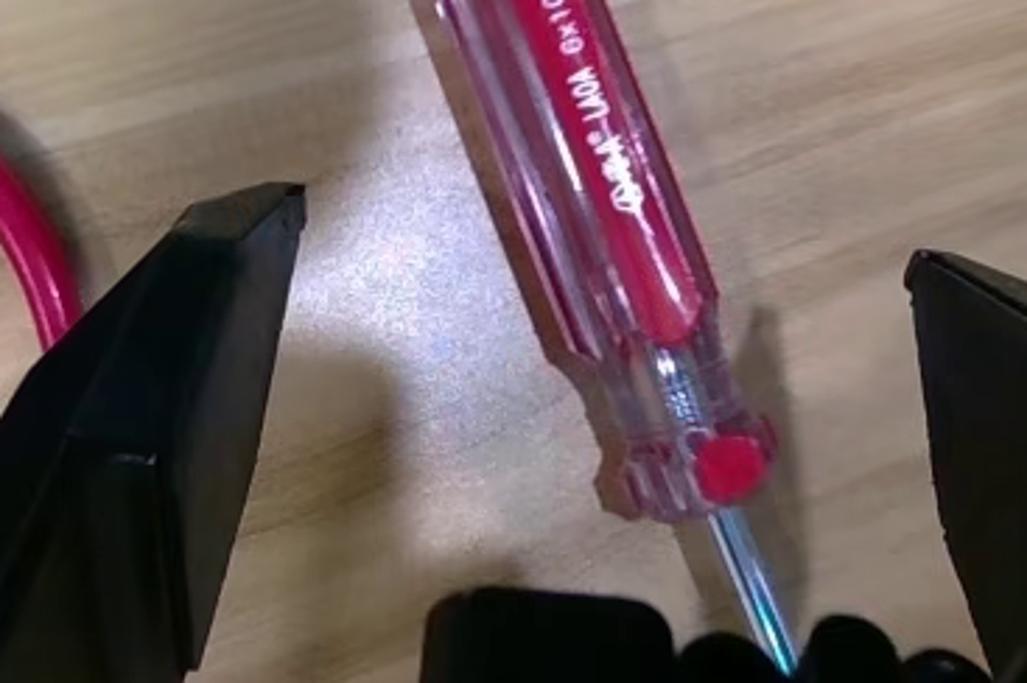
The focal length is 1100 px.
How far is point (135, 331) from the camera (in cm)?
8.8
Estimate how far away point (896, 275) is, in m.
0.17
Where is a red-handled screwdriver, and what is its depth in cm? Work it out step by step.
Position in the image: (572, 132)
Edge pixels: (559, 320), (706, 265)
Size in pixels = √((706 - 559)² + (320 - 265)²) = 157 px
Real size ≈ 2.0 cm
Distance from the camera = focal length · real size / size in pixels = 1100 · 2.0 / 157 = 14.0 cm
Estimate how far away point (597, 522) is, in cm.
15.8
